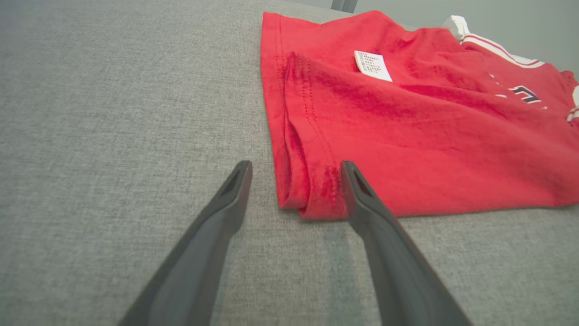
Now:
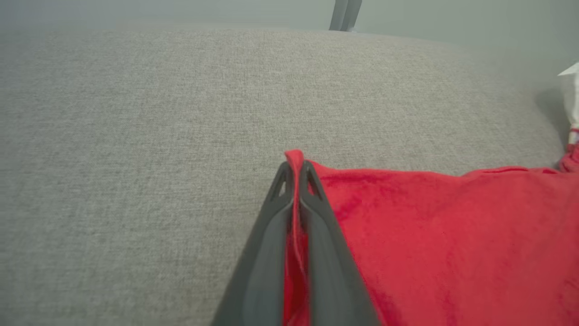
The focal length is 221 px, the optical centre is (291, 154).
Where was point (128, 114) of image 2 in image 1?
[148, 26]
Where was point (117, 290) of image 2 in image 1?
[131, 110]
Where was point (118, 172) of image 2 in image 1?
[138, 53]
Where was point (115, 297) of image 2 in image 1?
[128, 112]
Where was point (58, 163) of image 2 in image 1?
[93, 45]
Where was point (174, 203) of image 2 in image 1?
[178, 73]
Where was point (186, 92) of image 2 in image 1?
[194, 19]
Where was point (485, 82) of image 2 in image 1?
hidden
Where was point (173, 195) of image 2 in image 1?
[178, 69]
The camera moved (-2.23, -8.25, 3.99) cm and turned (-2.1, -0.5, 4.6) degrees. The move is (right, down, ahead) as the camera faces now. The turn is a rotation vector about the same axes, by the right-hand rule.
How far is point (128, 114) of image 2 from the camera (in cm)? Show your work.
Match in image 1: (148, 26)
Lens distortion: small
Without the rotation = (148, 26) rotated by (2.1, 0.5, -4.6) degrees = (137, 28)
Disparity in y = 28 - 114 = -86 px
Pixels from centre = 28 - 154 = -126 px
Depth = (focal length * move down - pixels from centre * move ahead) / disparity = (221 * (-8.25) - (-126) * 3.99) / (-86) = (-1823.25 - (-502.74)) / (-86) = -1320.51 / (-86) = 15.4 cm
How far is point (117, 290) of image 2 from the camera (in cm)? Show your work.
Match in image 1: (131, 110)
Lens distortion: too large to triangulate
Depth ≈ 9.0 cm
